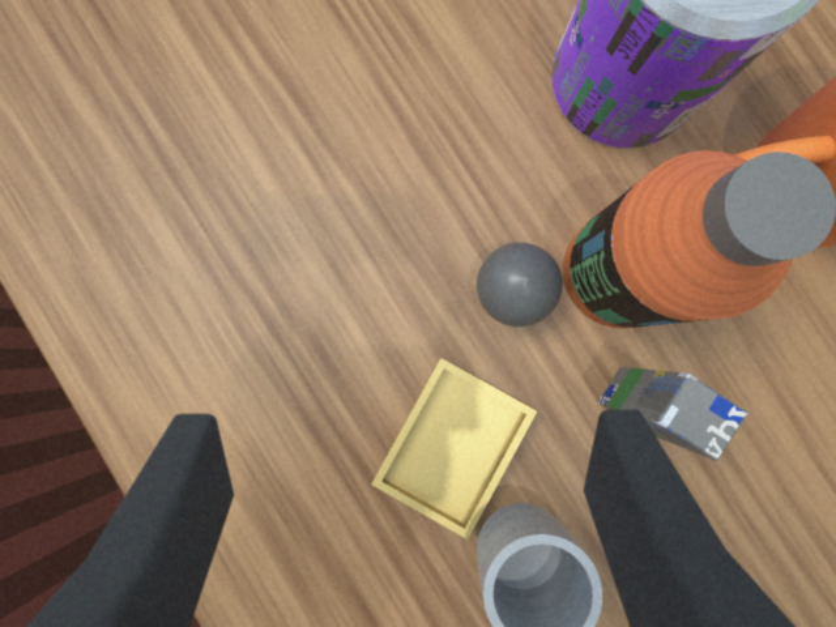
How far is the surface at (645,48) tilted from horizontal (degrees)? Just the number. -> 90
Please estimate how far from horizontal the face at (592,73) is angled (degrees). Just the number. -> 90
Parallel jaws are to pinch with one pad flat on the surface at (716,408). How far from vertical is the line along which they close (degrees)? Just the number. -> 0
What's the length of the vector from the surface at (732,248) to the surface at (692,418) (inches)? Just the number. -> 3
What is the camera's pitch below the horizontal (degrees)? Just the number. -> 86
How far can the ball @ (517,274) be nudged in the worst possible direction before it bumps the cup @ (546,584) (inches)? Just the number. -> 3
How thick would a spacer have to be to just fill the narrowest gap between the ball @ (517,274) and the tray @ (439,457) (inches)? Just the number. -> 1
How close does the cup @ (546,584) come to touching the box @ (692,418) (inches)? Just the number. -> 2
